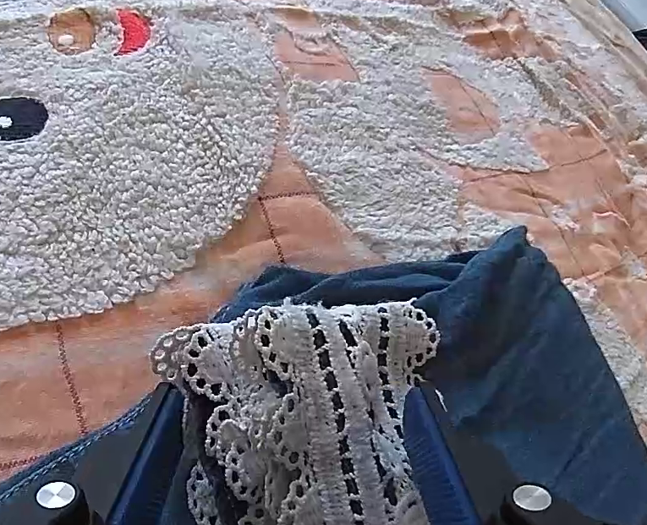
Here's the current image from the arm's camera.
Q: Which object has the greater depth, the surface at [13, 449] or the surface at [582, 107]?
(A) the surface at [582, 107] (B) the surface at [13, 449]
A: (A)
Q: Which object has the greater depth, the surface at [585, 369] or the surface at [465, 248]?
(A) the surface at [585, 369] (B) the surface at [465, 248]
A: (B)
Q: Which object has the greater depth, the surface at [323, 302] or the surface at [571, 95]?
(A) the surface at [571, 95] (B) the surface at [323, 302]
A: (A)
Q: Work out how far the surface at [404, 54] is from the camera's viewpoint.
(A) 14.7 centimeters (B) 29.4 centimeters
A: (B)
